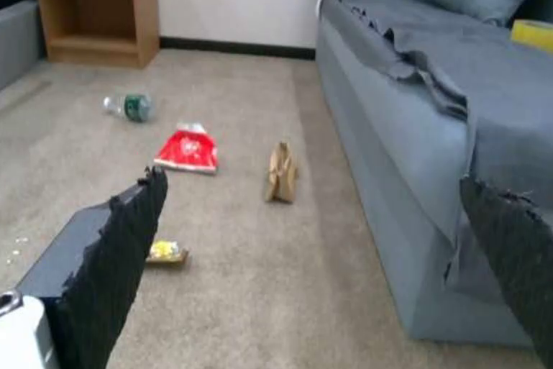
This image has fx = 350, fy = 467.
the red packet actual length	145 millimeters
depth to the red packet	952 millimeters
